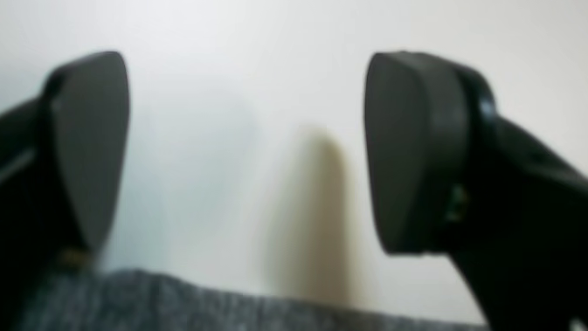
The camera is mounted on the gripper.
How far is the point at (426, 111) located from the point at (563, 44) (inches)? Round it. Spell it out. Five inches
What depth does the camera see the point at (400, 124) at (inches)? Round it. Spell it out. Four inches
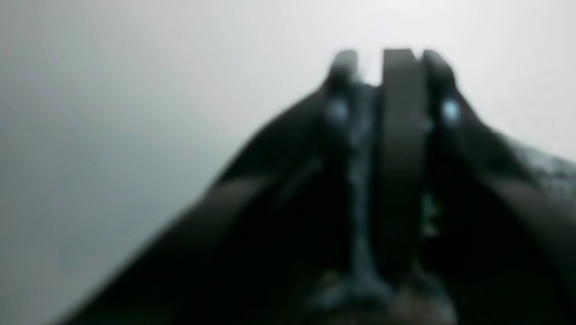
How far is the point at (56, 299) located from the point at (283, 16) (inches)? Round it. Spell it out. Six inches
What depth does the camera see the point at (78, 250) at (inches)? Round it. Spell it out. Nine inches
